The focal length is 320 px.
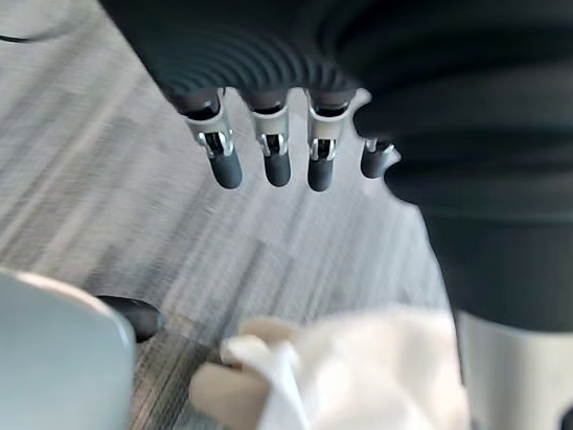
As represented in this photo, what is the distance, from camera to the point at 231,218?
2.167 feet

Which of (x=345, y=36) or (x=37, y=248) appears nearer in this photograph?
(x=345, y=36)

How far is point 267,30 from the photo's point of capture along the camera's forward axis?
6.7cm

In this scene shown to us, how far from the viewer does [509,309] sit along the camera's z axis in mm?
67

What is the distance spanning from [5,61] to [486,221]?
84.9cm

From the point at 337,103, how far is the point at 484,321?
0.309ft

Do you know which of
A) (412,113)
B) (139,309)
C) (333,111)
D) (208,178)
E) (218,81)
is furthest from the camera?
(208,178)

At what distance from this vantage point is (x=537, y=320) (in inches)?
2.53

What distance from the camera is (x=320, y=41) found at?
0.217 ft

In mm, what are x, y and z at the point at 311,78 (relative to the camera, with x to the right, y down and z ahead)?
(6, -35, 82)

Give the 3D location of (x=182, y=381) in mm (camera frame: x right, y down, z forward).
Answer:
(-177, 283, 547)

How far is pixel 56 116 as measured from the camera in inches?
24.06

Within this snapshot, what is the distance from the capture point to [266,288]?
658 millimetres

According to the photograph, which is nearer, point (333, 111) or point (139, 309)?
point (333, 111)

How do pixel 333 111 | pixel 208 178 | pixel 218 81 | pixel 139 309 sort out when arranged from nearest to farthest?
pixel 218 81
pixel 333 111
pixel 139 309
pixel 208 178

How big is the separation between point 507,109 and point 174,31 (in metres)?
0.069

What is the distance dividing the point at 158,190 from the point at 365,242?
482 mm

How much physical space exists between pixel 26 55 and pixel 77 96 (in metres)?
0.124

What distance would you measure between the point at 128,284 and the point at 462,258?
0.601 metres

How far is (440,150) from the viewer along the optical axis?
62 mm

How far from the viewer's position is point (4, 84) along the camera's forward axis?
1.974 ft

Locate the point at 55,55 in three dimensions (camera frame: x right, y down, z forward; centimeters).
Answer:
(-46.1, -31.9, 65.1)
